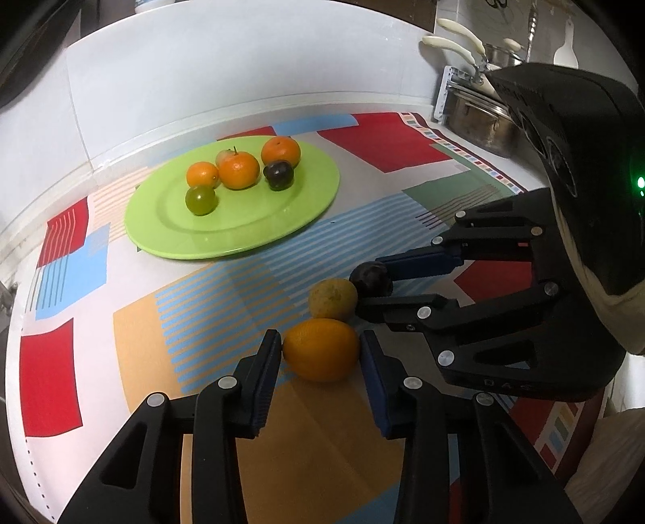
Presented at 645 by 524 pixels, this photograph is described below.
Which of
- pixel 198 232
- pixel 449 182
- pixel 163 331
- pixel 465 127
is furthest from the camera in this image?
pixel 465 127

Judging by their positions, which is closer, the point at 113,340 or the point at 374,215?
the point at 113,340

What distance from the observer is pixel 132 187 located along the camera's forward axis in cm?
23.6

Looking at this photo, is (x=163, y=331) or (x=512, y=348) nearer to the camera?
(x=512, y=348)

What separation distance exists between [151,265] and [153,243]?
0.022m

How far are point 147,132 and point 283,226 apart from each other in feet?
0.882

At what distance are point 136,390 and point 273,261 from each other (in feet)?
0.432

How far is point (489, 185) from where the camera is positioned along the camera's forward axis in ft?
0.967

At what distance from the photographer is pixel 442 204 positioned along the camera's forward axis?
0.240 m

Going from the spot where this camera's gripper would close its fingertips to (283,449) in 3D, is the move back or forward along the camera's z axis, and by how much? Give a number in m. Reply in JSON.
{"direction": "back", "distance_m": 0.031}

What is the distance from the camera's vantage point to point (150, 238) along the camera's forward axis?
16.3 cm

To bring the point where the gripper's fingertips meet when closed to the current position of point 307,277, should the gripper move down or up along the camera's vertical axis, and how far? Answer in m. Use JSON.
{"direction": "up", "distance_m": 0.032}

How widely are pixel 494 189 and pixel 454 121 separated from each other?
0.290m

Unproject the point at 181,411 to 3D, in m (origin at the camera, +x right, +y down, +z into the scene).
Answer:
(-0.046, 0.046, 0.064)

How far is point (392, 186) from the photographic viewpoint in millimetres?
253

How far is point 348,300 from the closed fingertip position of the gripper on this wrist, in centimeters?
2.6

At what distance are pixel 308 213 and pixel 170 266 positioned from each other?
0.117 meters

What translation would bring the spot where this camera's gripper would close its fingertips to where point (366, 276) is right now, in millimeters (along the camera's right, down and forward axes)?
(27, -33, 11)

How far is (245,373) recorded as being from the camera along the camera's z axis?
87mm

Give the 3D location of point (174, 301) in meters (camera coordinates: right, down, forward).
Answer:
(-0.101, 0.019, 0.150)

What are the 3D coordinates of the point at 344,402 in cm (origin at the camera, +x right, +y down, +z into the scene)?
(1.3, 6.8, 11.8)

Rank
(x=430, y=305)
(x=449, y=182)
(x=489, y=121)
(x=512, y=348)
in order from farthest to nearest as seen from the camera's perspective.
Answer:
(x=489, y=121), (x=449, y=182), (x=430, y=305), (x=512, y=348)

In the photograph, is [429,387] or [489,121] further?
[489,121]

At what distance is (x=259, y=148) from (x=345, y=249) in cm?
18.5

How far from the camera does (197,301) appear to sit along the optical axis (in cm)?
15.2

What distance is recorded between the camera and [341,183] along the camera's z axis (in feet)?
0.821

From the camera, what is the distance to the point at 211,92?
25.1 cm
